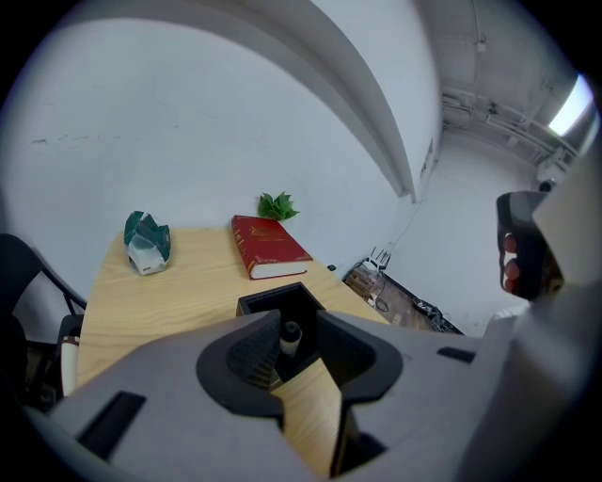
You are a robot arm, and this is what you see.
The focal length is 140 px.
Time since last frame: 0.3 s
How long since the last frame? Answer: 0.3 s
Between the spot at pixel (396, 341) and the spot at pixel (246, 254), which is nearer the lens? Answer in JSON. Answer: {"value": "spot at pixel (396, 341)"}
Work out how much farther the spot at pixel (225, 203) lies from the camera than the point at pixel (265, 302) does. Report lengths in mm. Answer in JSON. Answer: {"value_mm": 294}
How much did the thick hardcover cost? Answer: I can't tell its price from the photo.
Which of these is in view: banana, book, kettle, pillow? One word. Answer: Book
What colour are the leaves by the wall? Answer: The leaves are green.
